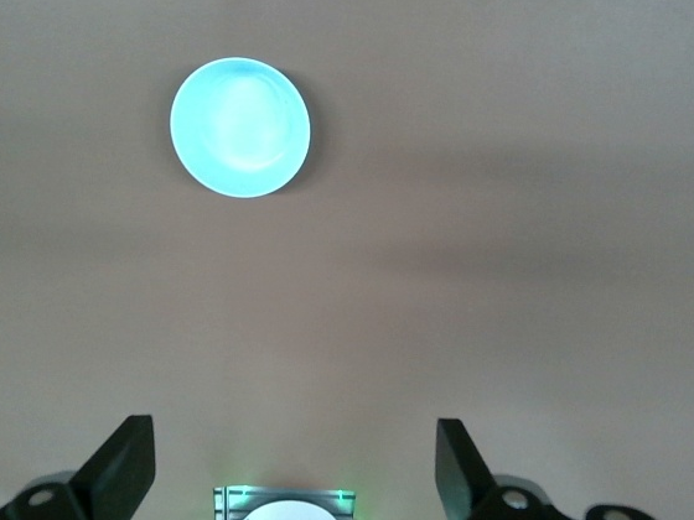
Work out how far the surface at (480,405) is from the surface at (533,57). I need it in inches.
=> 15.7 inches
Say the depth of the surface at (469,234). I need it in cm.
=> 50.9 centimetres
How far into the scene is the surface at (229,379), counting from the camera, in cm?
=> 56.9 centimetres
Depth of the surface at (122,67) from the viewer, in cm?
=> 42.4 centimetres
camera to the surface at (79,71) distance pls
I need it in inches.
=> 16.7 inches
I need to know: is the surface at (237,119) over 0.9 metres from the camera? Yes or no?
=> No
